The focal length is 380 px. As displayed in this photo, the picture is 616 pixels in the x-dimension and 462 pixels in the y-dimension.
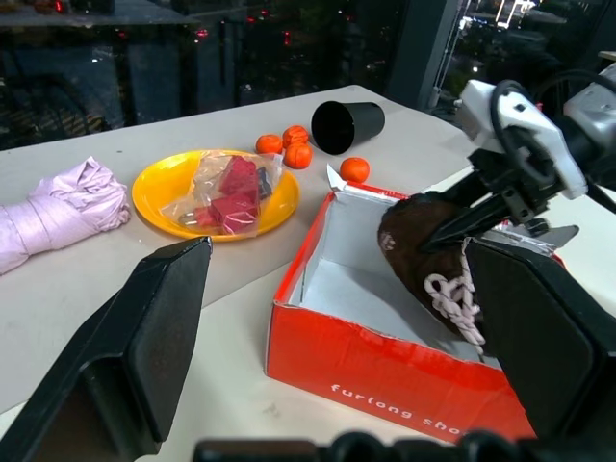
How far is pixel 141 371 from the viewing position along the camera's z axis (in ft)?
0.202

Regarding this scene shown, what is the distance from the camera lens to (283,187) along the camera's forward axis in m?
0.487

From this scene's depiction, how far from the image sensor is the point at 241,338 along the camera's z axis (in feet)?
1.009

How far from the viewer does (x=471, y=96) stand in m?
0.229

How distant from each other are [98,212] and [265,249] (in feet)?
0.547

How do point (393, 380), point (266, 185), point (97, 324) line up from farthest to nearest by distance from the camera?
point (266, 185) > point (393, 380) > point (97, 324)

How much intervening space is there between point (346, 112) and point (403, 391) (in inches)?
19.53

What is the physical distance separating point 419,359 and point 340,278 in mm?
154

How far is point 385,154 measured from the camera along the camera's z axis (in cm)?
63.1

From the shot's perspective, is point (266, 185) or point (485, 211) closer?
point (485, 211)

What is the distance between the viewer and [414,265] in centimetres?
28.8

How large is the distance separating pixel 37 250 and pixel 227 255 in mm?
172

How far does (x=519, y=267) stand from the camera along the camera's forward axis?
0.078 meters

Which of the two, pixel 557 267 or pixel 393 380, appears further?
pixel 393 380

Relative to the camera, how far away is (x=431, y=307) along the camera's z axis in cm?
28.9

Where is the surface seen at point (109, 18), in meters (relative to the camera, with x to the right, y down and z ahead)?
(-0.466, -0.503, 0.890)

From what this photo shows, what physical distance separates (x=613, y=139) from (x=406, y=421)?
8.66 inches

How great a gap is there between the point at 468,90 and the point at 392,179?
1.092 ft

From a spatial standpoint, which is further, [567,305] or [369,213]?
[369,213]

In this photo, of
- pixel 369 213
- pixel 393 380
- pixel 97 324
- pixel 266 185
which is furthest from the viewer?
pixel 266 185

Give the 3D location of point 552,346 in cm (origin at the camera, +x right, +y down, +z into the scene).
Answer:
(4.4, 2.1, 6.8)

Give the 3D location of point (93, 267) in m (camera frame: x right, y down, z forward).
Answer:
(-0.200, 0.034, 0.355)

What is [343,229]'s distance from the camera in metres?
0.356
